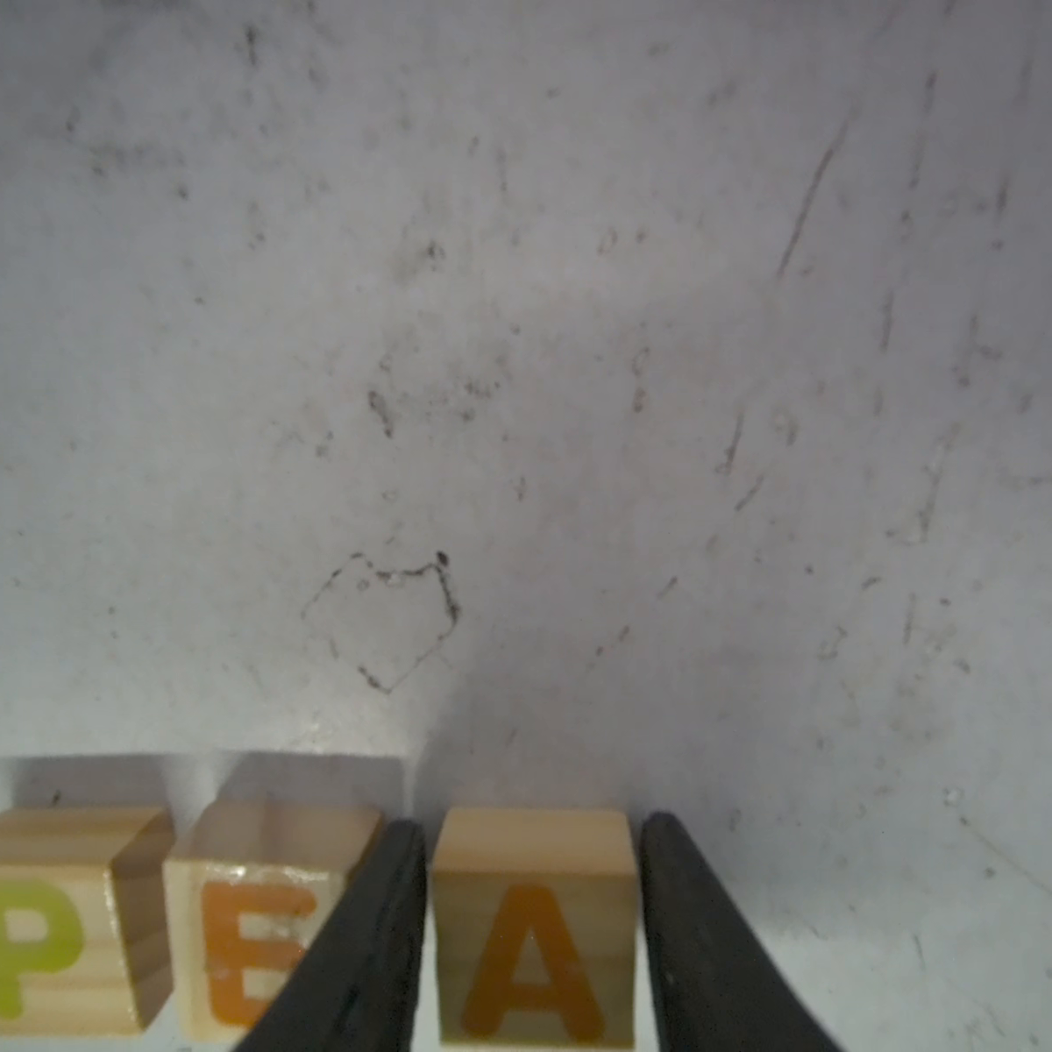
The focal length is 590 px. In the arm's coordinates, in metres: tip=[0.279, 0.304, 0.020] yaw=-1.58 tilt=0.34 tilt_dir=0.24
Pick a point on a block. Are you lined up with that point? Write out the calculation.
Block: pixel (533, 925)
Going straight down, the gripper lands at: (530, 853)
Offset right in the image ≈ 0.001 m
Offset up in the image ≈ -0.003 m
Image right, in the arm's axes = (cos(yaw), sin(yaw)) = (cos(-1.58), sin(-1.58)) = (-0.009, -1.000)
Image up, in the arm's axes = (-sin(yaw), cos(yaw)) = (1.000, -0.009)
Move = offset right × image right + offset up × image up = 0.001 × (-0.009, -1.000) + (-0.003) × (1.000, -0.009) = (-0.003, -0.001) m
New position = tip + move = (0.279, 0.304) + (-0.003, -0.001) = (0.276, 0.303) m
Distance to move = √((-0.003)² + (-0.001)²) = 0.003 m
Lined up (within 0.02 m)? 0.003 < 0.02, so yes
